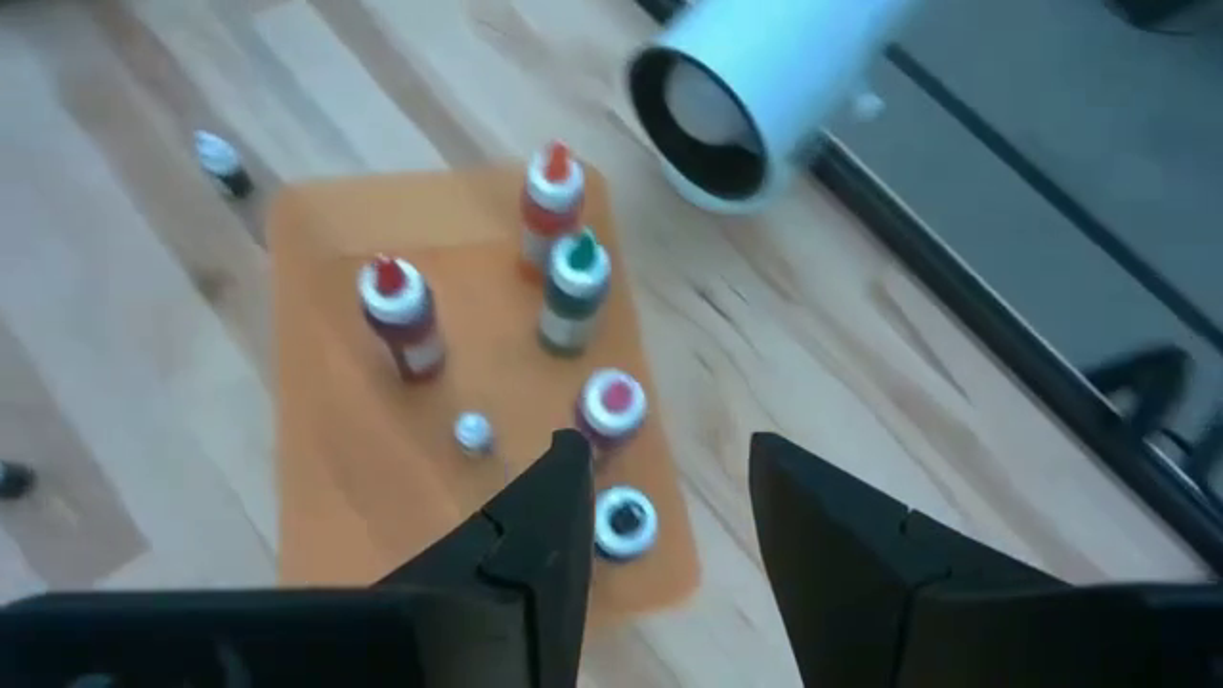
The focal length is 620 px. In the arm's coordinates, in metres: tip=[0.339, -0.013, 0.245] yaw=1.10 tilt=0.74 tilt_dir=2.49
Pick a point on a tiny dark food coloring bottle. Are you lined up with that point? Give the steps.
Tiny dark food coloring bottle: pixel (625, 516)
Spot straight below the gripper: (558, 549)
Error right in the picture: about 0.021 m
Error up in the picture: about 0.009 m
Picture right, in the arm's axes = (cos(yaw), sin(yaw)) = (cos(1.10), sin(1.10)) = (0.454, 0.891)
Picture up, in the arm's axes = (-sin(yaw), cos(yaw)) = (-0.891, 0.454)
Move = error right * picture right + error up * picture up = 0.021 * (0.454, 0.891) + 0.009 * (-0.891, 0.454) = (0.002, 0.023) m
New position = tip + move = (0.339, -0.013) + (0.002, 0.023) = (0.341, 0.010) m
Distance to move = sqrt(0.002^2 + 0.023^2) = 0.023 m
Lined up (within 0.02 m)? 0.023 >= 0.02, so no
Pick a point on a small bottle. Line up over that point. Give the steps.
Small bottle: pixel (396, 295)
Spot straight below the gripper: (558, 549)
Error right in the picture: about -0.087 m
Error up in the picture: about 0.106 m
Picture right, in the arm's axes = (cos(yaw), sin(yaw)) = (cos(1.10), sin(1.10)) = (0.454, 0.891)
Picture up, in the arm's axes = (-sin(yaw), cos(yaw)) = (-0.891, 0.454)
Move = error right * picture right + error up * picture up = -0.087 * (0.454, 0.891) + 0.106 * (-0.891, 0.454) = (-0.134, -0.029) m
New position = tip + move = (0.339, -0.013) + (-0.134, -0.029) = (0.205, -0.042) m
Distance to move = sqrt((-0.134)^2 + (-0.029)^2) = 0.137 m
Lined up to begin with (within 0.02 m)? 0.137 >= 0.02, so no
